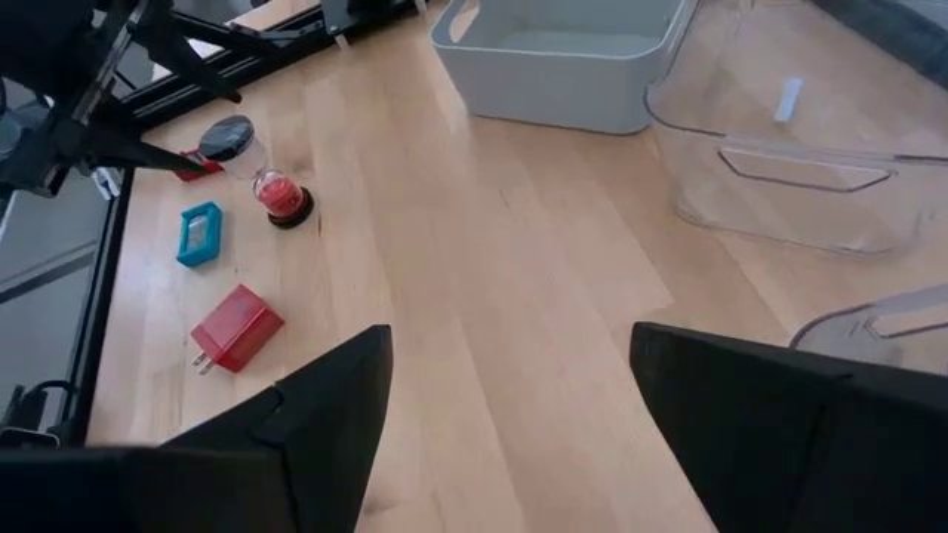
Which way, right or left, should a helper shove the red charger block @ 242,324, as seen by the camera, so the gap between it and the gripper shrinks? right
If the hand sits mid-frame, which side of it, right or left, has less room to spare because of the red-sand hourglass @ 231,147? left
